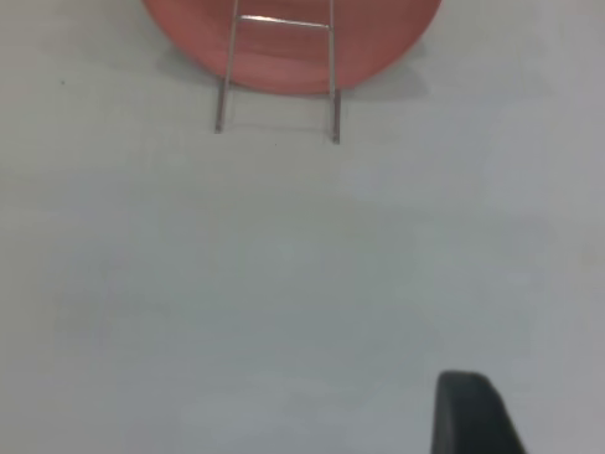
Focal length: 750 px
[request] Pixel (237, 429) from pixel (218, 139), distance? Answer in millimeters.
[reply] Measured point to point, pixel (237, 429) and pixel (218, 139) are 210 mm apart.
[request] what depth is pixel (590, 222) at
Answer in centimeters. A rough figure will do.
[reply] The range from the camera to pixel (590, 222) is 52 cm.
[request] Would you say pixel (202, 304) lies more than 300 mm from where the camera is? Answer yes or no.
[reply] Yes.
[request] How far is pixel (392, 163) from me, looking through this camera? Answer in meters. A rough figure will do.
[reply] The distance from the camera to pixel (392, 163) is 0.54 m.
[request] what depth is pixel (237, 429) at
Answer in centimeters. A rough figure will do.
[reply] The depth of pixel (237, 429) is 43 cm.
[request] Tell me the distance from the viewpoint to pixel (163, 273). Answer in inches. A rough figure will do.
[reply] From the viewpoint of this photo, pixel (163, 273) is 19 in away.
